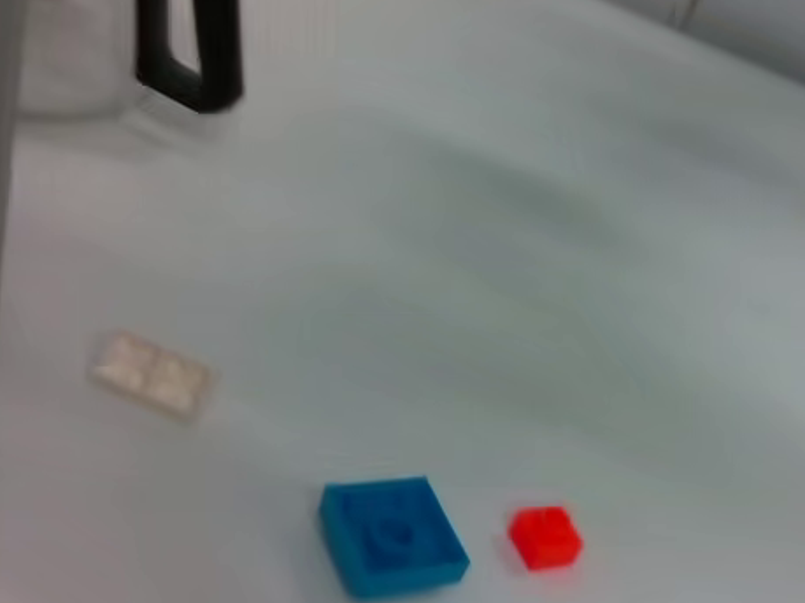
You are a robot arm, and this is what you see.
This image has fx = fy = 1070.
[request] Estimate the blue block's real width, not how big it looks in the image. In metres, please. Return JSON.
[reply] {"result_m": 0.034}
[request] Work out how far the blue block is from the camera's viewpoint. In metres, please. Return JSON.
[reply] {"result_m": 0.282}
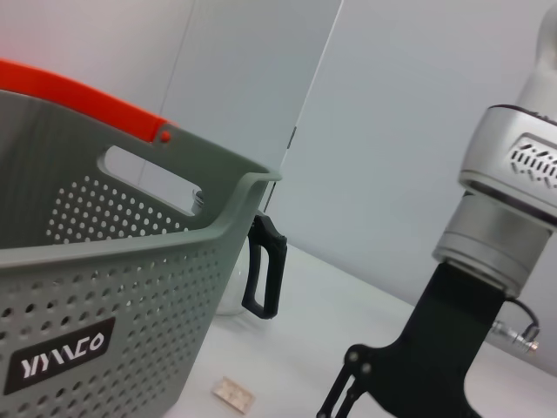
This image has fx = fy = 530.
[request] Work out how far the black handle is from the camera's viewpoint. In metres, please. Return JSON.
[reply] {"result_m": 0.555}
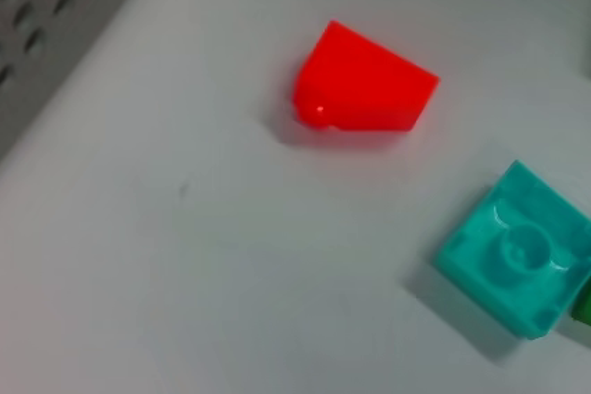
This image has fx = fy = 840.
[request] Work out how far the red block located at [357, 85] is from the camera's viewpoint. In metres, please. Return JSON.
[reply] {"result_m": 0.209}
